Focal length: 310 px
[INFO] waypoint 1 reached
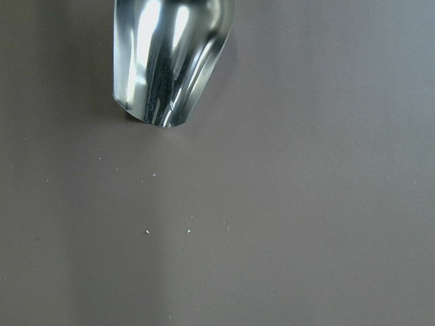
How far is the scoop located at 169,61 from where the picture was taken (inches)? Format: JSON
{"result_in": 10.8}
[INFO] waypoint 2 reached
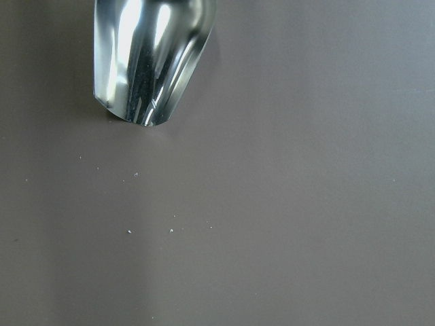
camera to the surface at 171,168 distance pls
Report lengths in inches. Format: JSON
{"result_in": 11.7}
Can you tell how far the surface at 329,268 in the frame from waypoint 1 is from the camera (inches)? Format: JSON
{"result_in": 12.0}
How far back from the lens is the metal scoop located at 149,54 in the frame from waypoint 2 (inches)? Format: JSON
{"result_in": 10.6}
